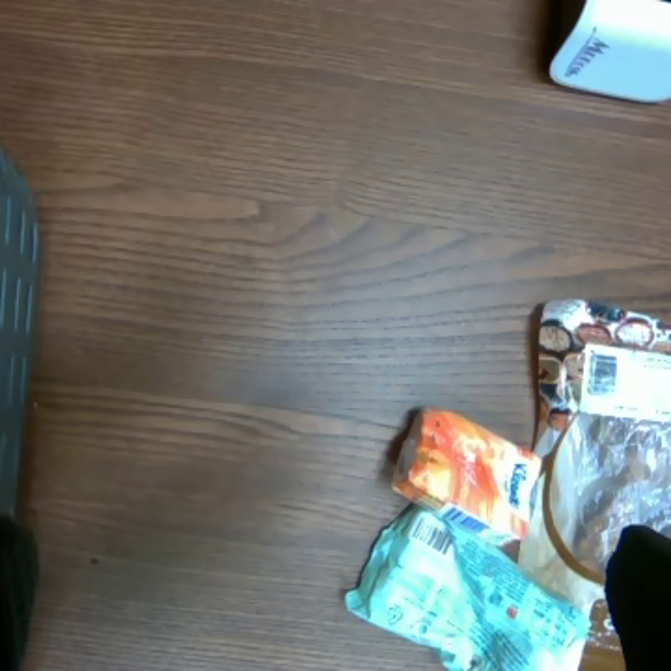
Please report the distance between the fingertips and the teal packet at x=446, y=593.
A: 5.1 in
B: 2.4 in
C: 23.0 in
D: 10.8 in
D
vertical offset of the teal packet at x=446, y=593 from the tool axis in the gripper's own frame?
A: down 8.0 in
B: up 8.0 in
A
